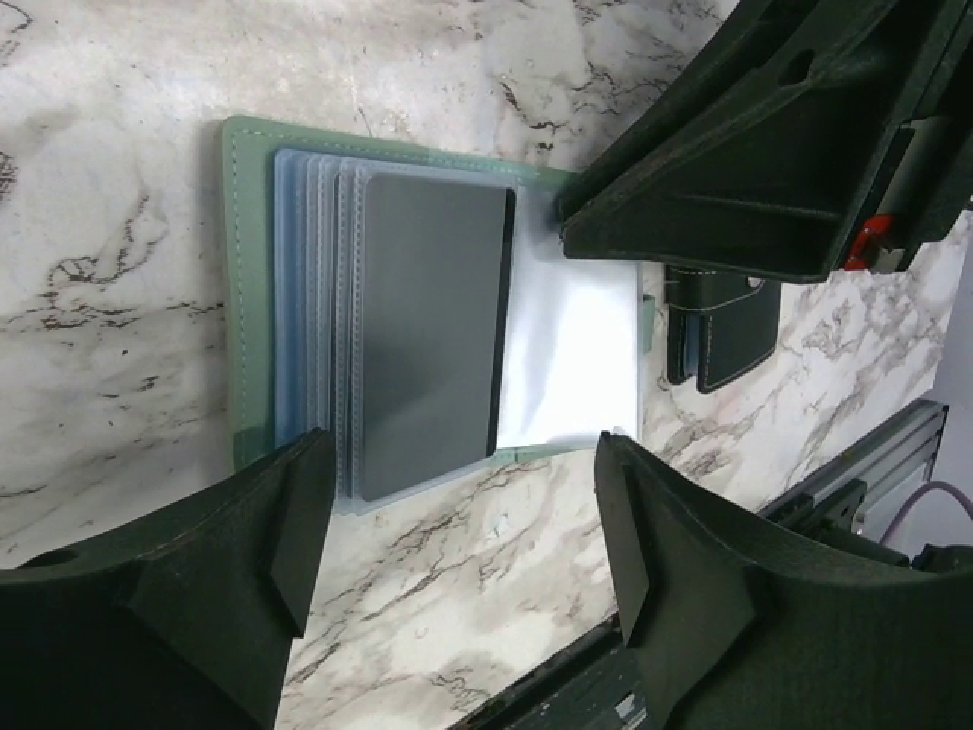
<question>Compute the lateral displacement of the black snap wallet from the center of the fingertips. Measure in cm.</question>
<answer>right by 10.8 centimeters</answer>
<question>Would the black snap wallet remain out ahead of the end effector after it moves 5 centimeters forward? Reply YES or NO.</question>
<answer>YES</answer>
